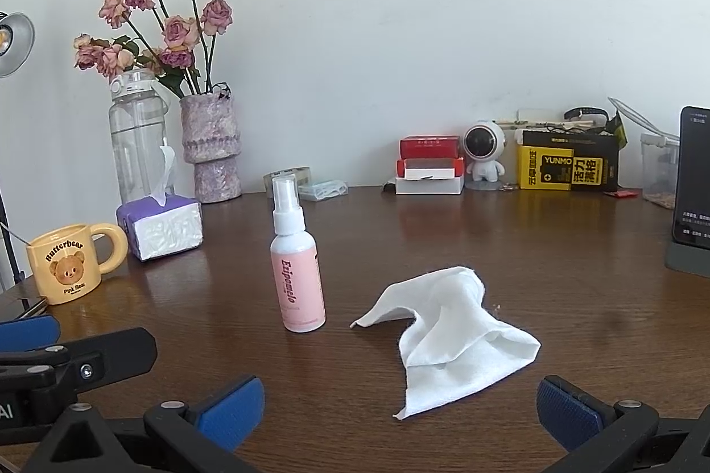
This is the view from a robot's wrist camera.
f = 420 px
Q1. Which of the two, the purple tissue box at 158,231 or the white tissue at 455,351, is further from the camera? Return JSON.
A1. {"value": "purple tissue box"}

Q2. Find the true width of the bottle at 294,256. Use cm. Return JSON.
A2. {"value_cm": 3}

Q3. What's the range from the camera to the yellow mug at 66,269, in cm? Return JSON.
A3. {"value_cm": 38}

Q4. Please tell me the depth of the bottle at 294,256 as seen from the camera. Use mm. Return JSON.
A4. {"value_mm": 296}

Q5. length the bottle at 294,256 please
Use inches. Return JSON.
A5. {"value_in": 5}

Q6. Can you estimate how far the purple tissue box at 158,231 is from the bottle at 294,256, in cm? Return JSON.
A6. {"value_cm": 32}

